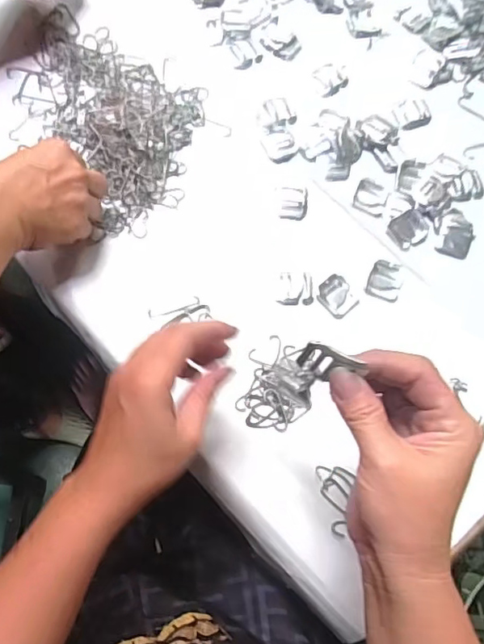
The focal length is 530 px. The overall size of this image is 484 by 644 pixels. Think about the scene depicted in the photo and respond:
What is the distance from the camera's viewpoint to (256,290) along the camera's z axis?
1.618ft

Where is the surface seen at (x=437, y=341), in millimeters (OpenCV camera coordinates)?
(165, 24, 494)

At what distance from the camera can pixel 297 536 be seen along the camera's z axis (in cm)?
40.9

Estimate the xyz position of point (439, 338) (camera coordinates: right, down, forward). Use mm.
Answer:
(168, 21, 496)

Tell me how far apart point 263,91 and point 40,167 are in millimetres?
264

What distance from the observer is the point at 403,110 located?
23.82 inches

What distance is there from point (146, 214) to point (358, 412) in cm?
30.7

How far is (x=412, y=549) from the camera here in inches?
10.37

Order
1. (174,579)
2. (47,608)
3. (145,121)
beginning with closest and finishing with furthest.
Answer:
(47,608), (174,579), (145,121)

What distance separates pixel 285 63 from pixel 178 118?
132 millimetres

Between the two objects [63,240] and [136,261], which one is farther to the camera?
[136,261]

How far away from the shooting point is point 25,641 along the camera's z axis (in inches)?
10.19

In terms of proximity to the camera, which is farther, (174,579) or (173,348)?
(174,579)

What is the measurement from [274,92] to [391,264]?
216 millimetres

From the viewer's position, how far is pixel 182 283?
48.9 centimetres

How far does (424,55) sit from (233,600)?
1.899ft

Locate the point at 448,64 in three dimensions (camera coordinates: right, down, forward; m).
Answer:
(0.200, -0.245, 0.639)

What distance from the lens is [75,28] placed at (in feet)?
1.971

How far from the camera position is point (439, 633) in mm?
266

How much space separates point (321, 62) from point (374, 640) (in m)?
0.547

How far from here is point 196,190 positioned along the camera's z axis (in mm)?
530

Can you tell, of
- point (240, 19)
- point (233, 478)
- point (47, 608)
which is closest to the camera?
point (47, 608)

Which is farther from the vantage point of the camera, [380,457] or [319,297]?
[319,297]
